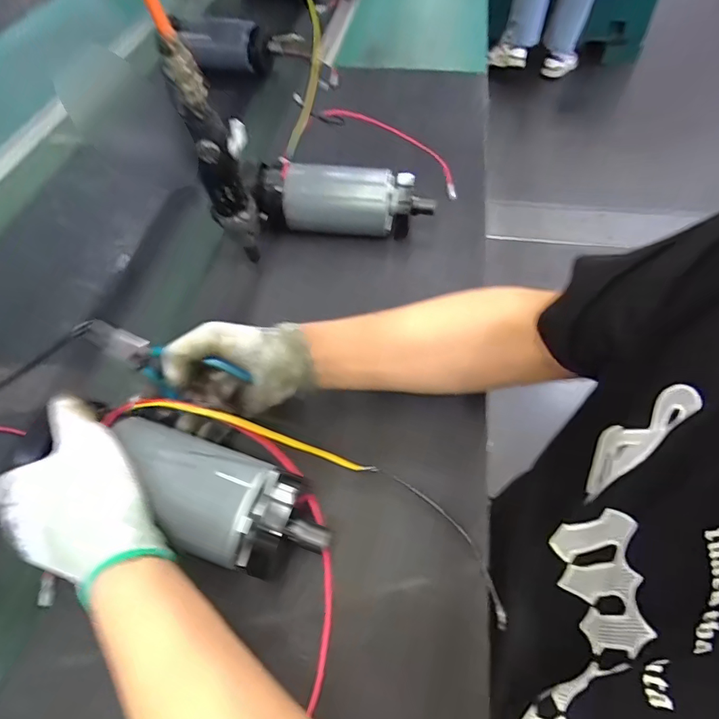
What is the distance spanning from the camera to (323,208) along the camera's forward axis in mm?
585

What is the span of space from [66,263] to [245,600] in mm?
528

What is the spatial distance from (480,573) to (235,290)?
17.91 inches

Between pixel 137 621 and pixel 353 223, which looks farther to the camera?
pixel 353 223

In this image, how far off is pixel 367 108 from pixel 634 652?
0.957 m

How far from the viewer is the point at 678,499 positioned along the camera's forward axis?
0.218 m

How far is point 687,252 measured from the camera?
27.0 centimetres

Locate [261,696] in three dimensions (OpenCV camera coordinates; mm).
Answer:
(-52, 178, 248)

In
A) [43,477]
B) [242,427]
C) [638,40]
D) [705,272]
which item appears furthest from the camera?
[638,40]

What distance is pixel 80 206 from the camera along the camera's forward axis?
702mm

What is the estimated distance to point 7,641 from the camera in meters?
0.351

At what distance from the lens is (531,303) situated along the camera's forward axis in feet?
1.296

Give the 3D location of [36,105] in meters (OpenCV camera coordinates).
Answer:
(-0.607, -0.478, 0.883)

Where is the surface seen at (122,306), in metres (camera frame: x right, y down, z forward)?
(-0.340, -0.076, 0.675)

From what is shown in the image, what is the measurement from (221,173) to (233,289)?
0.736 ft

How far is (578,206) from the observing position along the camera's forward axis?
61.63 inches

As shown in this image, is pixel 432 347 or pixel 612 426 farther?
pixel 432 347

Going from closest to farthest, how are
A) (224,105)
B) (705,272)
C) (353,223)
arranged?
(705,272), (353,223), (224,105)

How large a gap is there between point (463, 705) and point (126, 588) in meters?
0.244

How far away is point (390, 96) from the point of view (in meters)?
0.876

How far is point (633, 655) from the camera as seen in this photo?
228mm

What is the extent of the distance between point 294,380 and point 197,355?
85 millimetres

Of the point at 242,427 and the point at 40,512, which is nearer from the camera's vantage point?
the point at 40,512
